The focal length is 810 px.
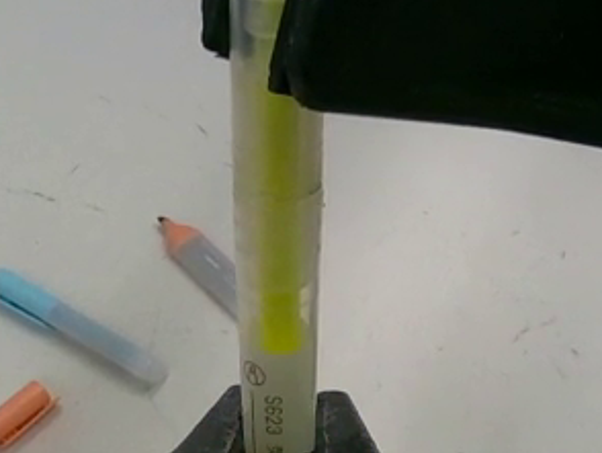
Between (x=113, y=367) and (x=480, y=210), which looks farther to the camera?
(x=480, y=210)

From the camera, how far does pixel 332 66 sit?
0.271ft

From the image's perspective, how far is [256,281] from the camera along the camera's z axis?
0.317ft

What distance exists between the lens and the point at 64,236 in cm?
52.4

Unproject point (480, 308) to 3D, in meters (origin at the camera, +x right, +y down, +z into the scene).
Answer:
(0.119, 0.055, 0.529)

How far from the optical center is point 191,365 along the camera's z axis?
1.548 ft

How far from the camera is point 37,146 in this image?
573mm

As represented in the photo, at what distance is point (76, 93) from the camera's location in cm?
61.4

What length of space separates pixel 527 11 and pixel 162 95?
55.3cm

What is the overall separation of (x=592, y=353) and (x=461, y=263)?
4.15 inches

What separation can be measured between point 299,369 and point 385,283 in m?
0.43

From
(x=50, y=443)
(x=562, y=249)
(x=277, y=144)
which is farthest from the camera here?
(x=562, y=249)

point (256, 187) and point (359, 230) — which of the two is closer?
point (256, 187)

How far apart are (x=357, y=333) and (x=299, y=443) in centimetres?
40.1

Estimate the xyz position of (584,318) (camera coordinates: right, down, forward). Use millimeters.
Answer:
(192, 62, 535)

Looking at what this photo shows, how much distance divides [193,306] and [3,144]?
0.19 meters

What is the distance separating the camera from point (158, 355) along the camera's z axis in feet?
1.56

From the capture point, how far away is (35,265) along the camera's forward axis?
1.661ft

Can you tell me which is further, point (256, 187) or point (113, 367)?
point (113, 367)

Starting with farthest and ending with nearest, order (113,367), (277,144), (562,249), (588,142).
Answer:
(562,249) > (113,367) > (588,142) > (277,144)

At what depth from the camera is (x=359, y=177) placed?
1.952ft

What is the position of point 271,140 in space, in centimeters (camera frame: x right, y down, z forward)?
(-0.3, -0.9, 8.9)

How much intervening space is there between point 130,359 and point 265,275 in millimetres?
380
